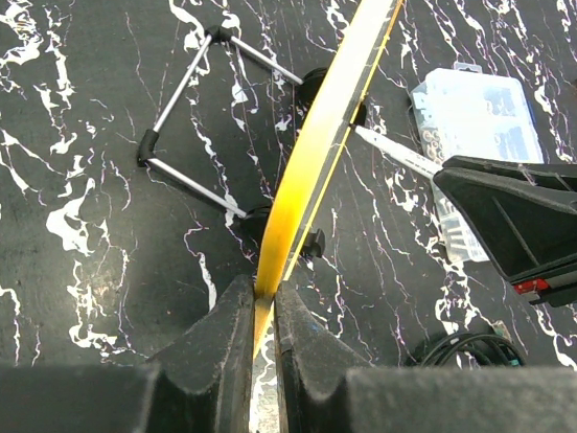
the camera and pixel (568,7) less than 400 millimeters apart? Answer: No
What is the distance between the camera and pixel (185,1)? (Unit: mm) Digits only. Answer: 411
Is pixel (118,261) nearer than 130 millimeters to the camera or not? Answer: No
